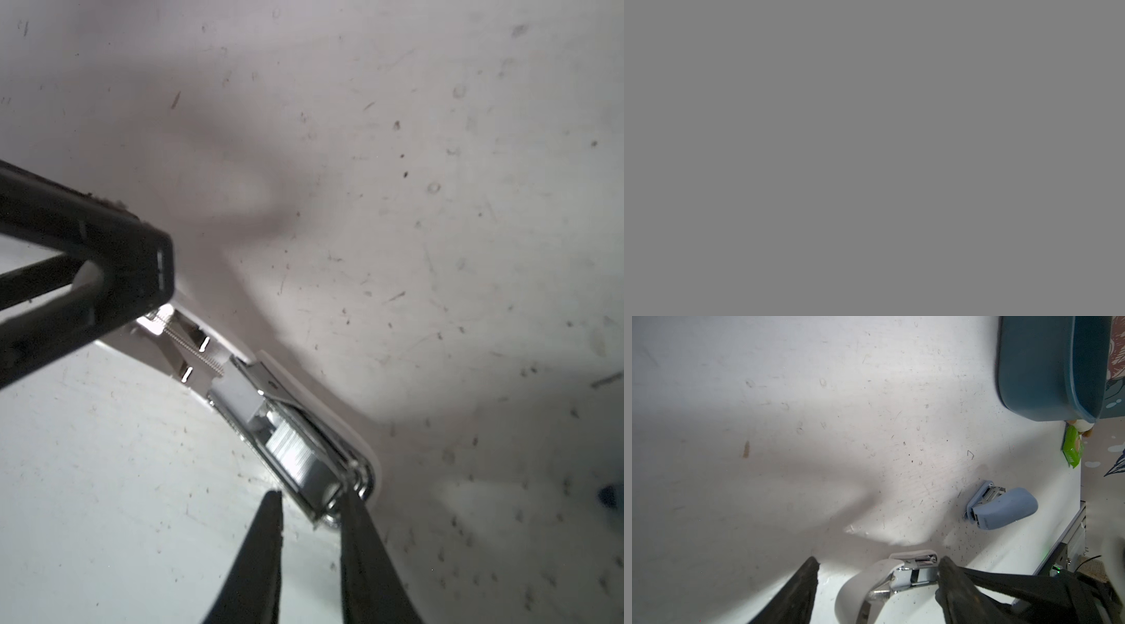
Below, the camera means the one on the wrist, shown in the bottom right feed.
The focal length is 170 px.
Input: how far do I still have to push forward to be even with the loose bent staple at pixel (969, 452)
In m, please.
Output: approximately 0.113 meters
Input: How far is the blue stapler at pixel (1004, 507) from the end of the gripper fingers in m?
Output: approximately 0.148 meters
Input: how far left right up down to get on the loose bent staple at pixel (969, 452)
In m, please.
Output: right: 0.103 meters, up: 0.015 meters
